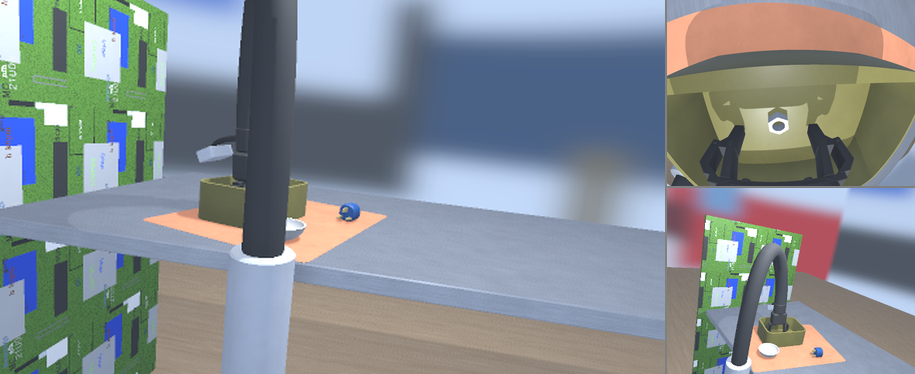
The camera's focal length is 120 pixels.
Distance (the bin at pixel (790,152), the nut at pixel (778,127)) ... 53 millimetres
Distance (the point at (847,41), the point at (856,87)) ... 52 millimetres
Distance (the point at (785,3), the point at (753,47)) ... 48 millimetres
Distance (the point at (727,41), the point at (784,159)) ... 160 millimetres
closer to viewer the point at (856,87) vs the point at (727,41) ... The point at (727,41)
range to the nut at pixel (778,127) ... 123 millimetres
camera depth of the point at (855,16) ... 97 millimetres
